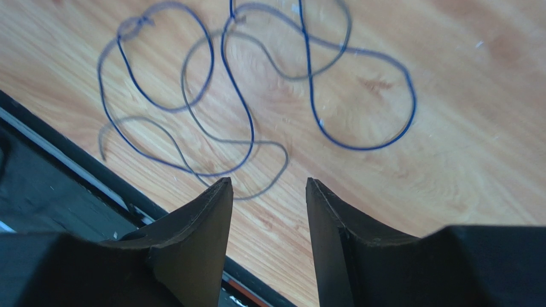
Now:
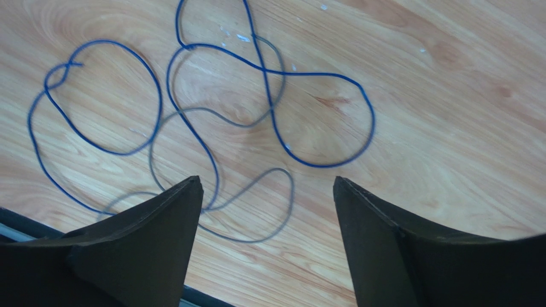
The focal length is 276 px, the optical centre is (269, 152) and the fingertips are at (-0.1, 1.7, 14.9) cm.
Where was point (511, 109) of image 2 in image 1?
out of view
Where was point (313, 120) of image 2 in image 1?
[351, 100]
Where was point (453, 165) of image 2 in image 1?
[491, 171]
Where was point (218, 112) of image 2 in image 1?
[261, 79]
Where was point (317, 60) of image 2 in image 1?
[366, 39]
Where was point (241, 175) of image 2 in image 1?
[272, 143]
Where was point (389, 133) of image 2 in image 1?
[427, 126]
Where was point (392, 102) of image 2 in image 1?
[436, 93]
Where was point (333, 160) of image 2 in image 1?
[364, 143]
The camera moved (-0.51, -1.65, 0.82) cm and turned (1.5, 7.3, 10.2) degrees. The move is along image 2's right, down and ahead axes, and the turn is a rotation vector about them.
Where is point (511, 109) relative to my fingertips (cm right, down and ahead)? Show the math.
Same point in image 1: out of view, so can't triangulate
Estimated depth ≈ 18.4 cm
Right of the camera ≈ 16.4 cm
Down from the camera ≈ -2.9 cm
From the fingertips = (right, down, depth) - fingertips = (16.4, -2.9, 18.4) - (-0.1, 1.7, 14.9) = (16.5, -4.6, 3.5) cm
Would closing now pinch that exact spot? no
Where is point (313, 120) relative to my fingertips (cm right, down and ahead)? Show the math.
Same point in image 1: (351, 100)
Lens distortion: small
Without the rotation = (351, 100) rotated by (-1.5, -7.3, -10.2) degrees = (304, 99)
Parallax in y = 99 - 120 = -21 px
Pixels from centre = 99 - 152 = -53 px
Depth = (focal length * move down - pixels from centre * move ahead) / parallax = (276 * (-1.65) - (-53) * 0.82) / (-21) = (-455.4 - (-43.46)) / (-21) = -411.94 / (-21) = 19.6 cm
Right of the camera = (x - centre x) * depth / focal length = (313 - 269) * 19.6 / 276 = 3.1 cm
Down from the camera = (y - centre y) * depth / focal length = (120 - 152) * 19.6 / 276 = -2.3 cm
From the fingertips = (right, down, depth) - fingertips = (3.1, -2.3, 19.6) - (-0.1, 1.7, 14.9) = (3.2, -4.0, 4.7) cm
Would closing now pinch that exact spot? no
